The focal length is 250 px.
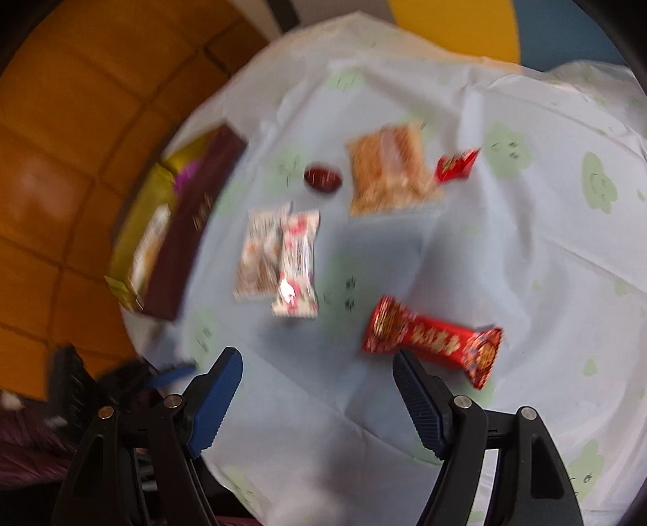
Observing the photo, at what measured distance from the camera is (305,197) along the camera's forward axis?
20.2cm

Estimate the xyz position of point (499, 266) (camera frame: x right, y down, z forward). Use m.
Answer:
(0.101, 0.000, 0.120)

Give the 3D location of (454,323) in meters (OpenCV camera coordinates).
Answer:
(0.071, 0.032, 0.121)

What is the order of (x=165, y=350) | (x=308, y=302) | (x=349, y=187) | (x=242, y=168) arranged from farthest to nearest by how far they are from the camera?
1. (x=242, y=168)
2. (x=165, y=350)
3. (x=349, y=187)
4. (x=308, y=302)

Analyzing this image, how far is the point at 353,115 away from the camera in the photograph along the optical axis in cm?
21.7

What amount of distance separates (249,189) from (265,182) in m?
0.019

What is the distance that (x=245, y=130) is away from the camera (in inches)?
12.05

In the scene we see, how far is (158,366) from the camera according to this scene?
21.8 cm

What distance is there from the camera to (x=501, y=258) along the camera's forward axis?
12.0cm

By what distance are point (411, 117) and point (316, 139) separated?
92 mm

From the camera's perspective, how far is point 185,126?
1.797ft

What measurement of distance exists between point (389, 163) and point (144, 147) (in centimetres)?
111.1

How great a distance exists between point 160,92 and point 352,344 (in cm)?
124.0

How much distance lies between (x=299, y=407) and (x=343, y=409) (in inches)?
1.16

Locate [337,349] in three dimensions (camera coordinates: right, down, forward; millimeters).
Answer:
(8, 51, 144)

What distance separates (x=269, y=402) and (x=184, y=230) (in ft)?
0.713

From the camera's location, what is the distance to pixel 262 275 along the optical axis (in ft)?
0.626

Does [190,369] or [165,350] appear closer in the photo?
[190,369]

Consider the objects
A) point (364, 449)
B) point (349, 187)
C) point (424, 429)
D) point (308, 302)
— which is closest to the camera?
point (424, 429)

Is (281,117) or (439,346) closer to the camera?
(439,346)

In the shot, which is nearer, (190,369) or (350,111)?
(190,369)

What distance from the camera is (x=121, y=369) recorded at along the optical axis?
0.177 metres

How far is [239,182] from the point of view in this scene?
0.250m
